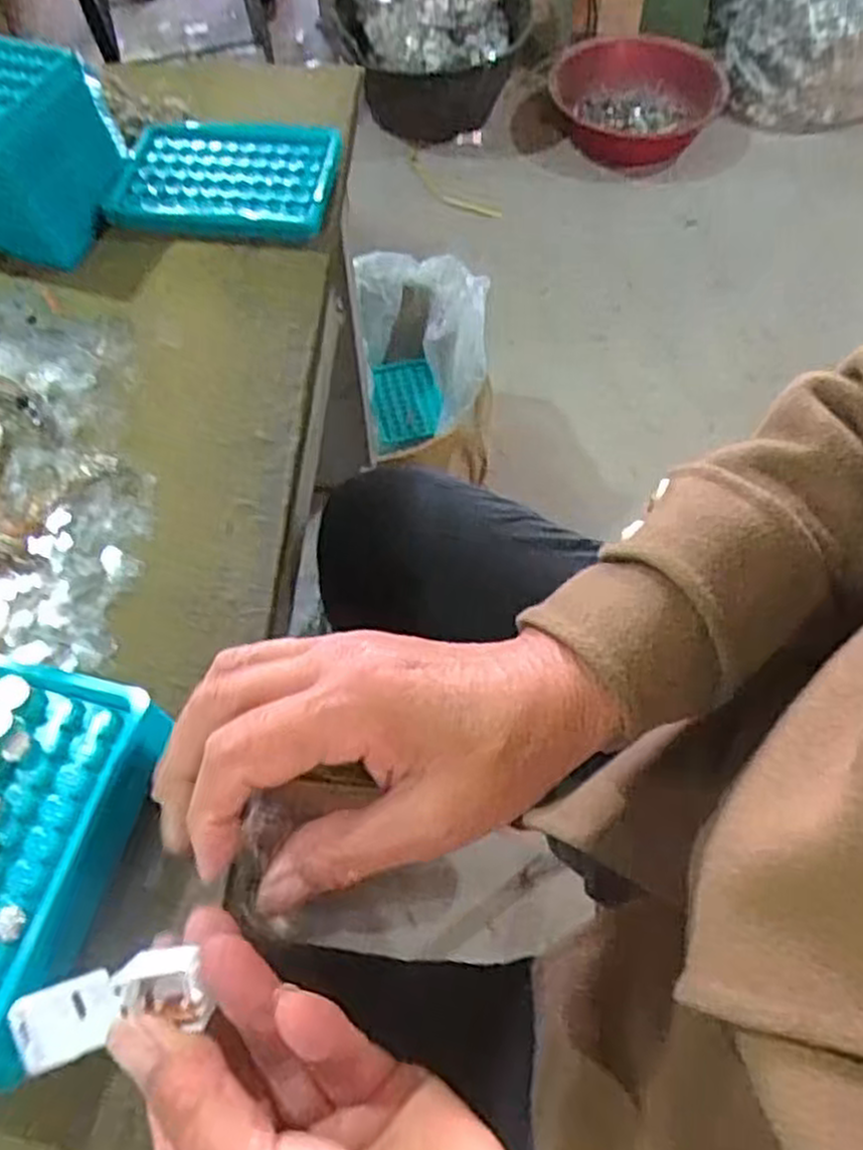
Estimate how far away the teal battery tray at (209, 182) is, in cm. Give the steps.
Edge pixels: (118, 175), (334, 189)
Physical span ≈ 13.7 cm
Apparent span = √((334 − 118)² + (189 − 175)²) = 216 px
Focal length ≈ 790 px
Distance = focal length × physical span ÷ apparent span = 790 × 13.7 ÷ 216 = 50.1 cm
